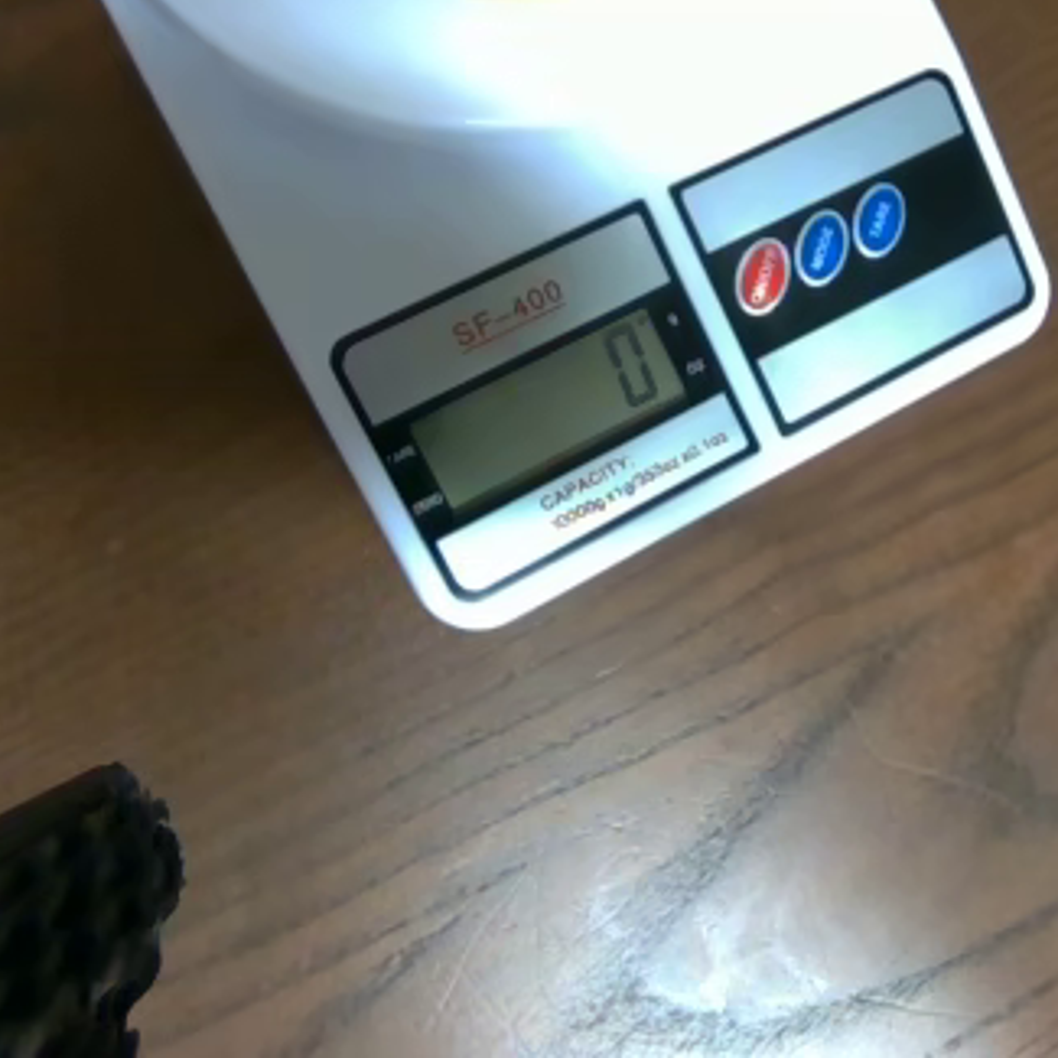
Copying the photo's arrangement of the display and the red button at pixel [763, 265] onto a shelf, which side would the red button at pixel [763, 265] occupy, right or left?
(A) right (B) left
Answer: (A) right
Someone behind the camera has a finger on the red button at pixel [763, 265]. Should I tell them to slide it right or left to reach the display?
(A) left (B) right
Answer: (A) left
